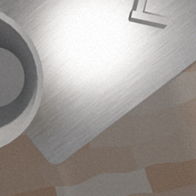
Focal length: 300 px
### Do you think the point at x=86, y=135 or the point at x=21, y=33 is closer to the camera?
The point at x=21, y=33

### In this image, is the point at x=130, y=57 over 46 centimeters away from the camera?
No

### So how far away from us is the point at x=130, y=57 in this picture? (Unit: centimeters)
25.0 centimeters

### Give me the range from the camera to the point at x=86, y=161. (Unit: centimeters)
25.3 centimeters

